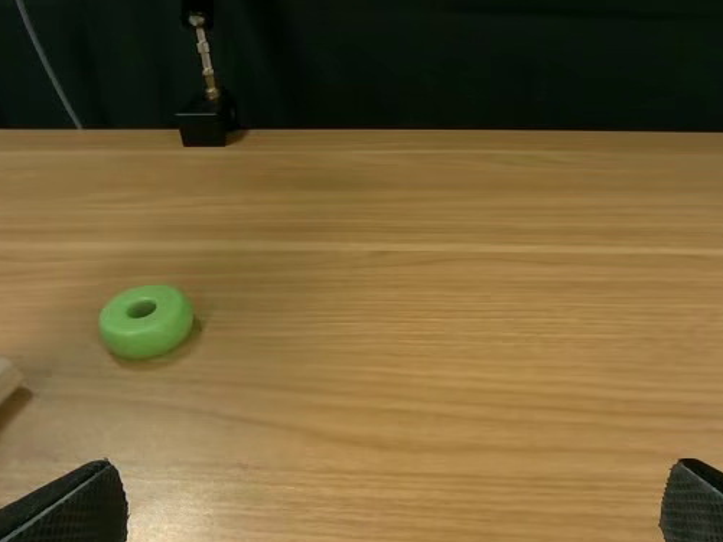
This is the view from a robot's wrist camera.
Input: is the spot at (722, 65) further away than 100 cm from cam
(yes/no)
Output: No
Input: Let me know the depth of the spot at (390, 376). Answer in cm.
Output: 31.1 cm
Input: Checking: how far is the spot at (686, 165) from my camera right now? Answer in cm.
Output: 51.0 cm
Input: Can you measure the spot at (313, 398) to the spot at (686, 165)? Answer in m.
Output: 0.425 m
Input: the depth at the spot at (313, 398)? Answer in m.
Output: 0.301 m
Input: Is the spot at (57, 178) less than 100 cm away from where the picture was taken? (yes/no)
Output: Yes
